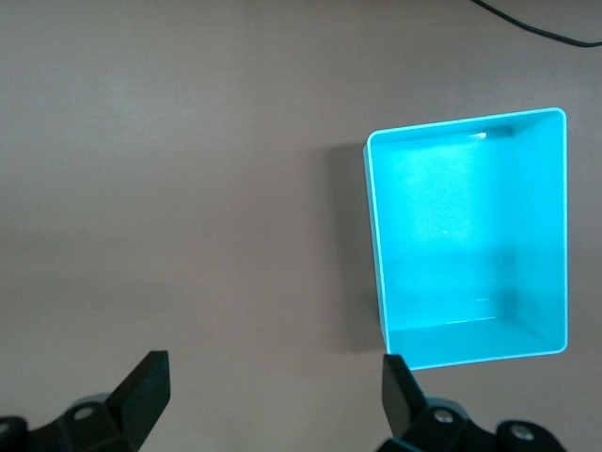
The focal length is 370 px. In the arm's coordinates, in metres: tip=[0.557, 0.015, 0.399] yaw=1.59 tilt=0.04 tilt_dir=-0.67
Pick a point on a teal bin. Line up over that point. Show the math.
Teal bin: at (376, 235)
Where the gripper would land: (300, 228)
Gap right in the picture ≈ 0.105 m
Gap up in the picture ≈ 0.000 m
Picture right, in the arm's axes = (cos(yaw), sin(yaw)) = (cos(1.59), sin(1.59)) = (-0.019, 1.000)
Picture up, in the arm's axes = (-sin(yaw), cos(yaw)) = (-1.000, -0.019)
Move = gap right · picture right + gap up · picture up = 0.105 · (-0.019, 1.000) + 0.000 · (-1.000, -0.019) = (-0.002, 0.105) m
New position = tip + move = (0.557, 0.015) + (-0.002, 0.105) = (0.555, 0.120) m
Distance to move = √((-0.002)² + 0.105²) = 0.105 m
Lined up before the move (within 0.02 m)? 0.105 ≥ 0.02, so no
